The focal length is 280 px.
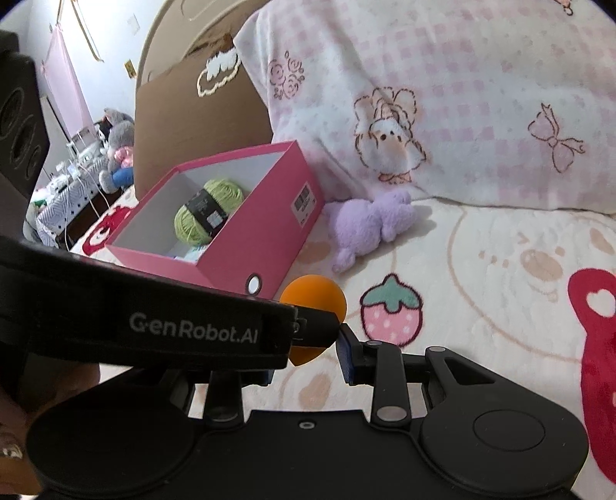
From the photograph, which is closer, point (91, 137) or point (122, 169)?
point (122, 169)

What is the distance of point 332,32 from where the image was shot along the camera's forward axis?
292 millimetres

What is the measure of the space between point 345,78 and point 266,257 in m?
0.248

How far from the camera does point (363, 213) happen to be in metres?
0.307

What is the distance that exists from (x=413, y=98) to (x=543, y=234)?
0.218 m

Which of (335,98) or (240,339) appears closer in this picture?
(240,339)

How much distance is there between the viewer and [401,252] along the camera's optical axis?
298mm

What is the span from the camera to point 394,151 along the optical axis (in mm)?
316

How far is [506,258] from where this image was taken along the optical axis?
9.35 inches

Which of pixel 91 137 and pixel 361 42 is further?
pixel 91 137

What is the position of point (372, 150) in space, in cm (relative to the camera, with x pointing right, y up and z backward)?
(8.1, 14.3, -32.7)

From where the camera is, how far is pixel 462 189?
0.959ft

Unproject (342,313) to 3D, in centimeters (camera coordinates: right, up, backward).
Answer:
(1.9, -2.5, -14.8)

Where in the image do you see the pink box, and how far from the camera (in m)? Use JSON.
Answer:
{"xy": [246, 246], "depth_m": 0.285}

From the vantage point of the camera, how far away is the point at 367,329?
25.8cm

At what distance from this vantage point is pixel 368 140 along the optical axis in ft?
1.062

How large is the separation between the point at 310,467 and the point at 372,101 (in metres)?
0.366

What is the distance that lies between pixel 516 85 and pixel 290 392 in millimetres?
401

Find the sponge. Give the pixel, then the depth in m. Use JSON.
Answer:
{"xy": [314, 298], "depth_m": 0.145}
